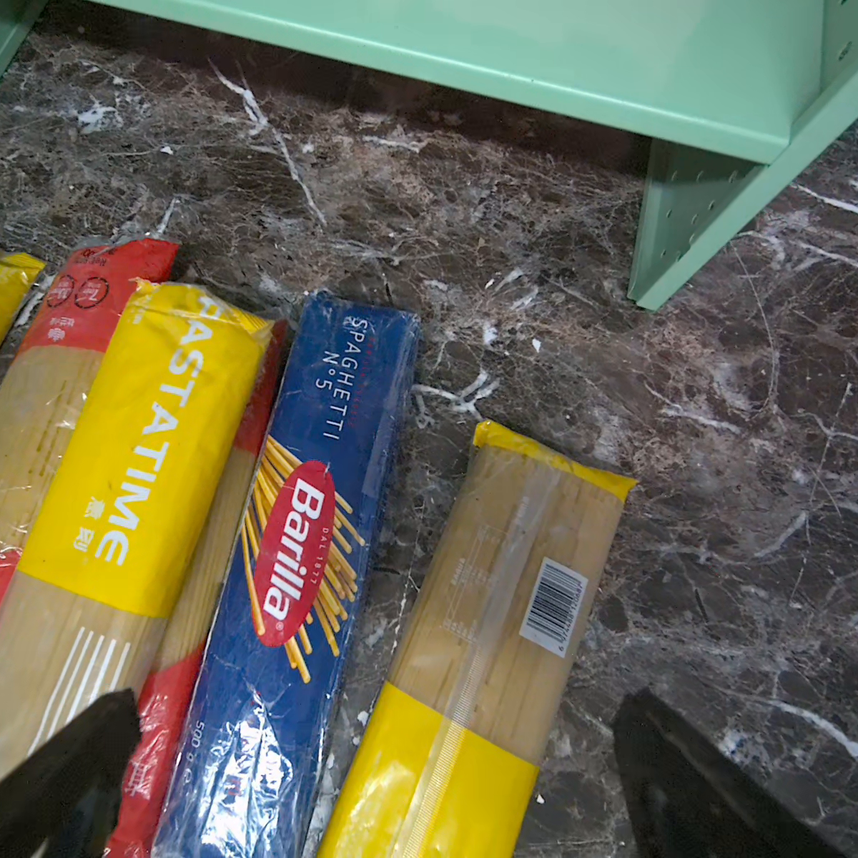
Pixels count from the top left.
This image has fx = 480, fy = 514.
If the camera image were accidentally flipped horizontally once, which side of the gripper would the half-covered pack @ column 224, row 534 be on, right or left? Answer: Right.
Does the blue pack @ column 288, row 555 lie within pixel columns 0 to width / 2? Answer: Yes.
